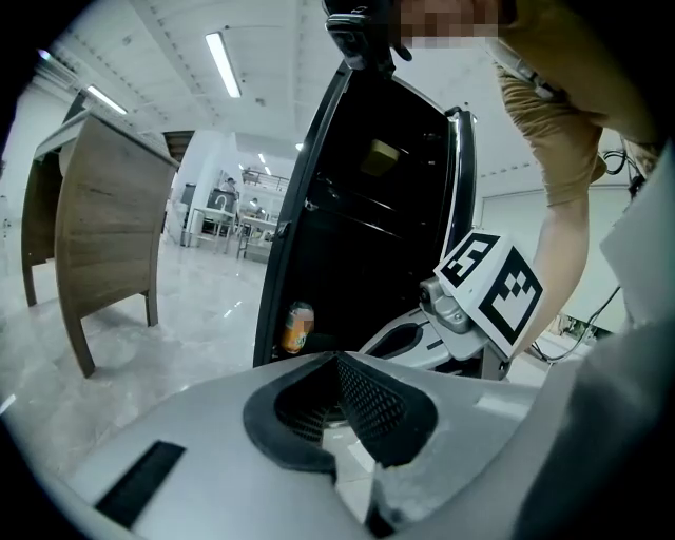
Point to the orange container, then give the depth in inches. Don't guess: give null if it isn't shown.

(x=299, y=329), 13 inches

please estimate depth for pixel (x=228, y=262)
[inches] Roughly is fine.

Approx. 90 inches.

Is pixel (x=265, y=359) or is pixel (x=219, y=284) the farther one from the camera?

Pixel (x=219, y=284).

